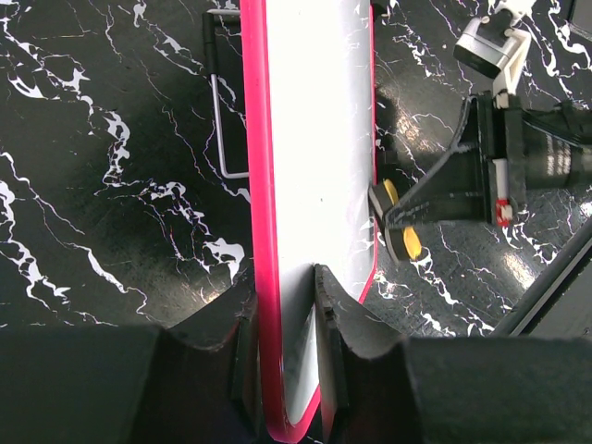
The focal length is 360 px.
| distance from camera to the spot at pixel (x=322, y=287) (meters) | 0.125 |
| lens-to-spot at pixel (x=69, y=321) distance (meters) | 0.317 |
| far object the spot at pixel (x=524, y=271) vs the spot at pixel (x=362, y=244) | spot at pixel (x=524, y=271) |
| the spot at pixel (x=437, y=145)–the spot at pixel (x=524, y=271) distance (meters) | 0.194 |
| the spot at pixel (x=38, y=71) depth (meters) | 0.301 |
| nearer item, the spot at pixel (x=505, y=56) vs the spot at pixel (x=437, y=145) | spot at pixel (x=505, y=56) |
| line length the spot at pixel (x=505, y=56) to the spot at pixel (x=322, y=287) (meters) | 0.247 |
